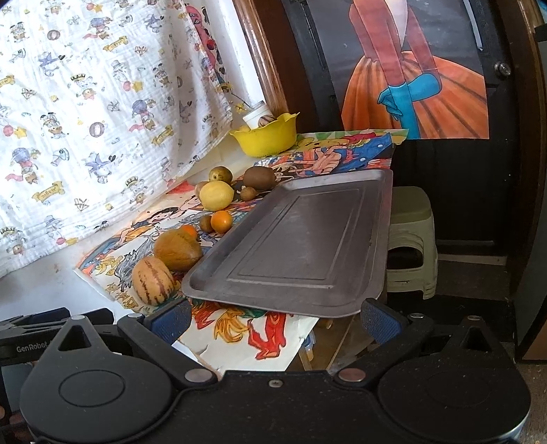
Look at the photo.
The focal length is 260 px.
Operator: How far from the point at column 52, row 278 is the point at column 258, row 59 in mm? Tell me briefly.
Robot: Close to 859 millimetres.
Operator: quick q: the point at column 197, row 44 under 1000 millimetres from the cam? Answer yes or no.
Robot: yes
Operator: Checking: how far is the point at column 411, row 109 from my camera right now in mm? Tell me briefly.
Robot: Roughly 800 millimetres.
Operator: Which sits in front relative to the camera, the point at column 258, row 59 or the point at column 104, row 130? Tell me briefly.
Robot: Going with the point at column 104, row 130.
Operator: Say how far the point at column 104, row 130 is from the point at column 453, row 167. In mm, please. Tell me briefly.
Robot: Around 1113 millimetres, point to point.
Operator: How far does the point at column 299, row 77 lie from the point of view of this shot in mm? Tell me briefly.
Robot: Estimated at 889 millimetres.
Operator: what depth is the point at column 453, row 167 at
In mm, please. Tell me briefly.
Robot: Somewhere near 819 millimetres.
